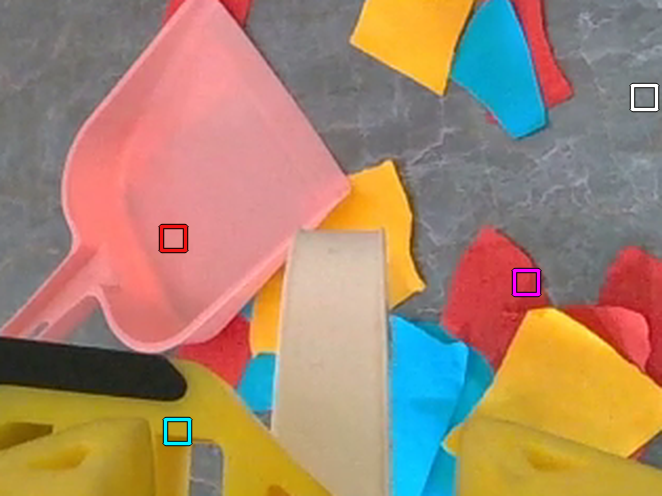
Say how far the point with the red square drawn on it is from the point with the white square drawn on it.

0.232 meters.

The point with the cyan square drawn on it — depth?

0.116 meters.

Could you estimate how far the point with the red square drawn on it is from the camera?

0.402 meters.

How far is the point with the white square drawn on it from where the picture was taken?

0.254 meters.

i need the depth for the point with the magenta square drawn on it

0.276 meters.

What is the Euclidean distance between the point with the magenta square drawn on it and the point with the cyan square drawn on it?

0.182 meters.

